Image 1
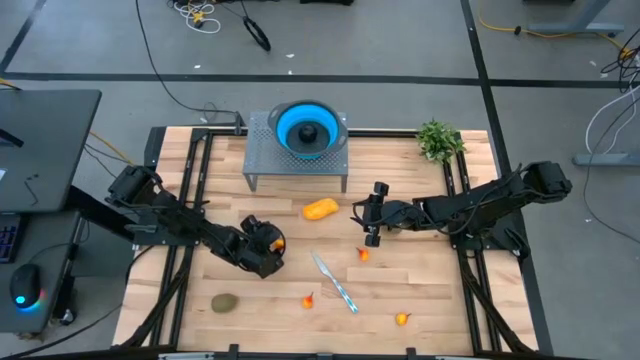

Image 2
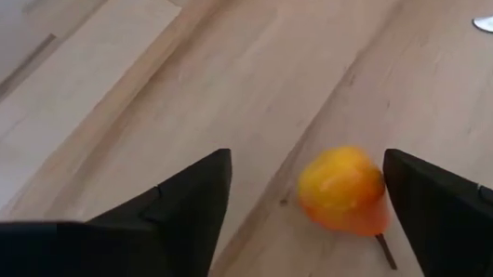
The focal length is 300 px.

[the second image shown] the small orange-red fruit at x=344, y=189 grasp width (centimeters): 3.2
